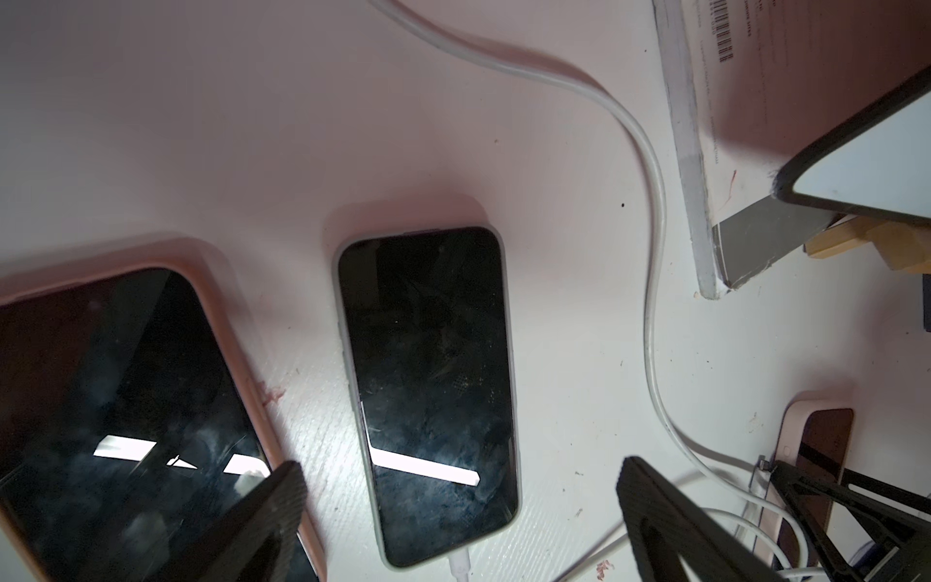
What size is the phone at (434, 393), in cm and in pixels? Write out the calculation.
True size ≈ 14.5 cm
Opposite edges: (414, 232), (455, 548)
Size in pixels = √((455 - 414)² + (548 - 232)²) = 319 px
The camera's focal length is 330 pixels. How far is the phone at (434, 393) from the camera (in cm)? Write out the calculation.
Depth = focal length × true size / size in pixels = 330 × 14.5 / 319 = 15.0 cm
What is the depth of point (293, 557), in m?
0.14
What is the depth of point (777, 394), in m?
0.25
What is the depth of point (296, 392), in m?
0.14
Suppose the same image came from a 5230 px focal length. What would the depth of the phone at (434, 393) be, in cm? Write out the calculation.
Depth = focal length × true size / size in pixels = 5230 × 14.5 / 319 = 237.7 cm
